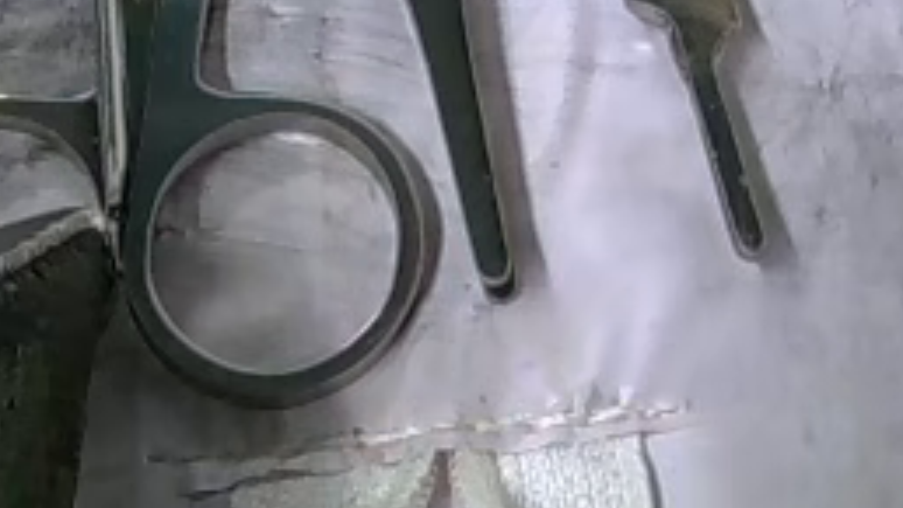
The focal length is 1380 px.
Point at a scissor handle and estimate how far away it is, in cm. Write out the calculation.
Position in the image: (229, 120)
Edges: (125, 230), (430, 276)
Apparent size = √((430 − 125)² + (276 − 230)²) = 308 px
Actual size ≈ 2.3 cm
Distance = focal length × actual size ÷ apparent size = 1380 × 2.3 ÷ 308 = 10.3 cm
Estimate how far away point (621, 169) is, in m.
0.10
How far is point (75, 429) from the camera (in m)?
0.09
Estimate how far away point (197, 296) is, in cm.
10.1
